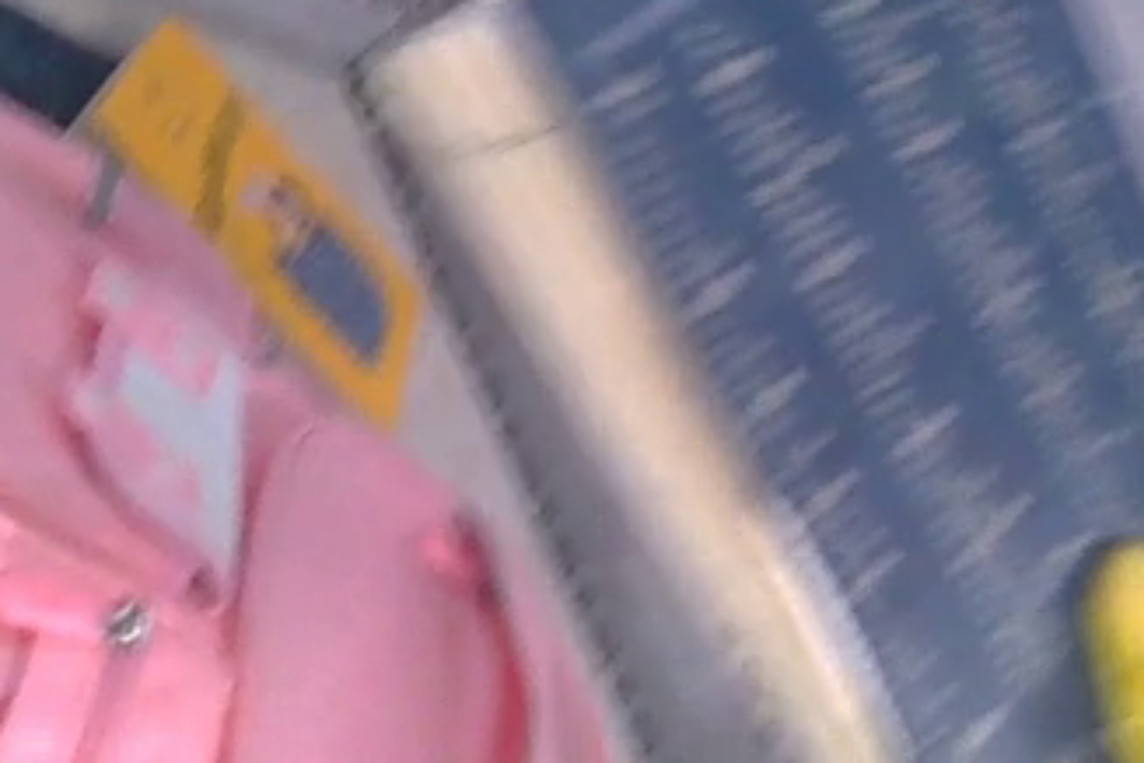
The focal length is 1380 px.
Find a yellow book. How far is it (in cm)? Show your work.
Location: (253, 215)
Edge pixels: (124, 63), (407, 368)
Size in the image = sqrt((407 - 124)^2 + (368 - 63)^2) = 416 px
Real size: about 21.0 cm
Distance from the camera = focal length * real size / size in the image = 1380 * 21.0 / 416 = 69.7 cm
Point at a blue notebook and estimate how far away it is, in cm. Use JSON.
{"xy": [932, 369], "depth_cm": 20.7}
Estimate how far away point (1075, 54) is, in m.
0.24
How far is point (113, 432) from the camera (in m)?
0.41
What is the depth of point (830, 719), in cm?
18.8
